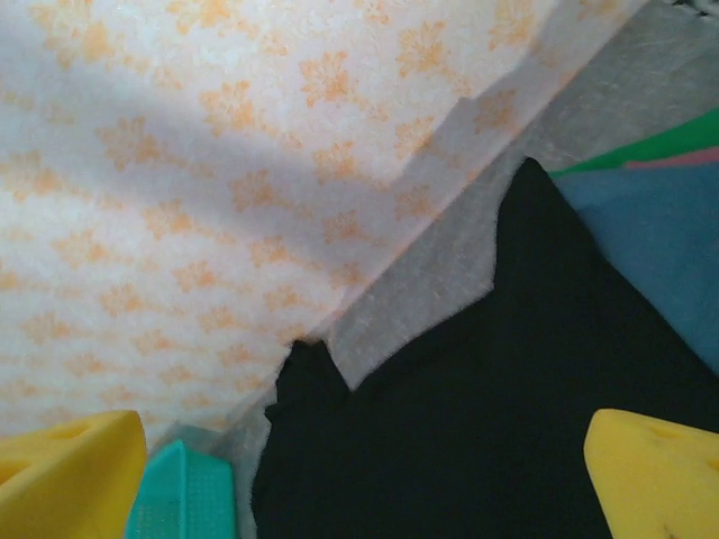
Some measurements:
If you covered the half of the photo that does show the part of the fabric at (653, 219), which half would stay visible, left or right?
Left

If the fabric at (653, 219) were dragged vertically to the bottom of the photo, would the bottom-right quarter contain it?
Yes

